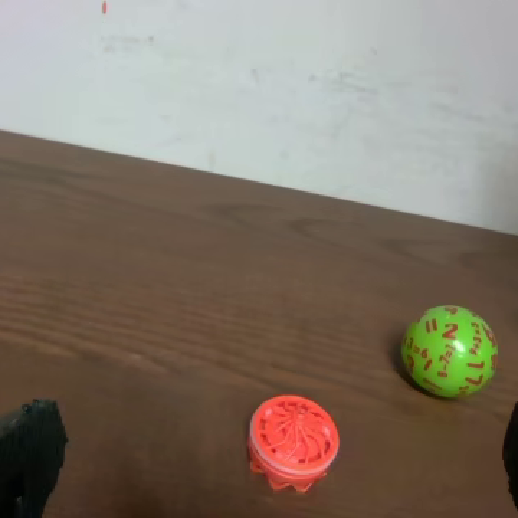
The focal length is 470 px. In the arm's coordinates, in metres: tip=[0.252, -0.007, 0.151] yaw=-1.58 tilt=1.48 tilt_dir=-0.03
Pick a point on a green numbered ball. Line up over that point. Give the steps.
Green numbered ball: pixel (451, 343)
Where the gripper would land: below the picture
Gap right in the picture ≈ 0.145 m
Gap up in the picture ≈ 0.176 m
Picture right, in the arm's axes = (cos(yaw), sin(yaw)) = (cos(-1.58), sin(-1.58)) = (-0.009, -1.000)
Picture up, in the arm's axes = (-sin(yaw), cos(yaw)) = (1.000, -0.009)
Move = gap right × picture right + gap up × picture up = 0.145 × (-0.009, -1.000) + 0.176 × (1.000, -0.009) = (0.175, -0.147) m
Goal = tip + move = (0.252, -0.007) + (0.175, -0.147) = (0.427, -0.154) m
Length of the move = √(0.175² + (-0.147)²) = 0.229 m
Lined up already (within 0.02 m)? 0.229 ≥ 0.02, so no
